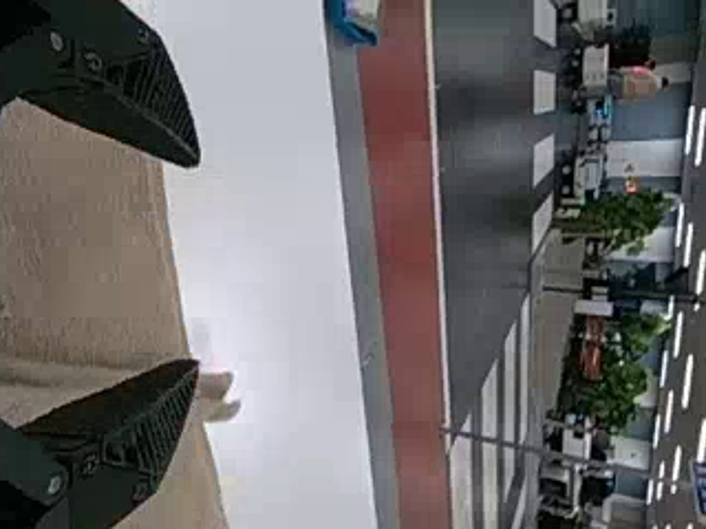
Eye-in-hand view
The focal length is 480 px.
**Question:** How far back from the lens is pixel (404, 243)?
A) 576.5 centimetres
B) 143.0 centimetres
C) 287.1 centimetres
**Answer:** C

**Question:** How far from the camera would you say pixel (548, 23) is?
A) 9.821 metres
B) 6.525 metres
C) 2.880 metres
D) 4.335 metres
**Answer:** B

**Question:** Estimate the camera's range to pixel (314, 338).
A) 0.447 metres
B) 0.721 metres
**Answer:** A

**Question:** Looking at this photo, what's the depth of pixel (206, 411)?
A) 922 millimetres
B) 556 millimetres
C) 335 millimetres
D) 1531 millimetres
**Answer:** C

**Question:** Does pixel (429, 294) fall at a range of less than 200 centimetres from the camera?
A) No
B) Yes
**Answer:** A

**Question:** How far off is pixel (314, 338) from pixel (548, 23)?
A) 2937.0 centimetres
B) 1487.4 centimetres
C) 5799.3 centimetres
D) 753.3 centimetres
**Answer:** D

